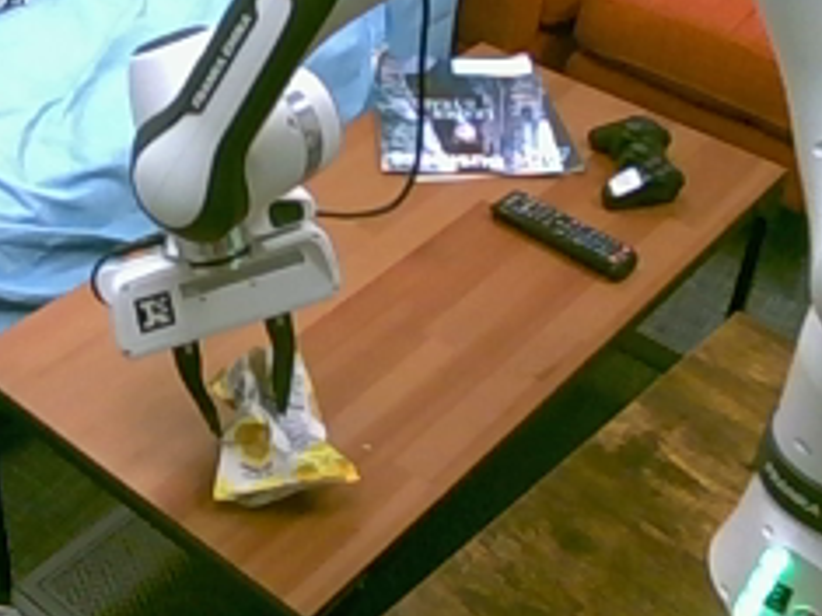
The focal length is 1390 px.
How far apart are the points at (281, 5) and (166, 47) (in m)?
0.193
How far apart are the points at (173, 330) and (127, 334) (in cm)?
3.9
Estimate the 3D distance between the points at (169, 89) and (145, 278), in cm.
16.2
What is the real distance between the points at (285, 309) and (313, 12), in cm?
35.9
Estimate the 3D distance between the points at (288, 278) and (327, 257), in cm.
3.7
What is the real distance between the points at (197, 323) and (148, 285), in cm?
5.6
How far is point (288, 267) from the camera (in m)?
1.172
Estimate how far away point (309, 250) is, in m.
1.173
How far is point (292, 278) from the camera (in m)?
1.176
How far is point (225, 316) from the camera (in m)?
1.167
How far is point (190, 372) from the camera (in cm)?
117.9
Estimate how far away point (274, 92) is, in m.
0.928
